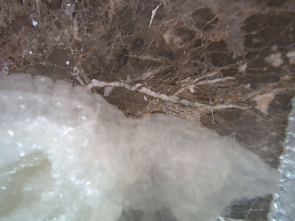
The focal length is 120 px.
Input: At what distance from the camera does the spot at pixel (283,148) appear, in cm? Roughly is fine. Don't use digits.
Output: ten centimetres
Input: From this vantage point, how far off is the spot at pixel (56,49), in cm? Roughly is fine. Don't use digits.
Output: fourteen centimetres
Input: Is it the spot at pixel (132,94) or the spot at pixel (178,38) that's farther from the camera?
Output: the spot at pixel (132,94)
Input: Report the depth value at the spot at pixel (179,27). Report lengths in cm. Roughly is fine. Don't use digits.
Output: ten centimetres
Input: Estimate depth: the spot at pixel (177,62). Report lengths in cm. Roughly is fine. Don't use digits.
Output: eleven centimetres
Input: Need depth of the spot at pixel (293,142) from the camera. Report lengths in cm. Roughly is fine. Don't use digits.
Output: ten centimetres
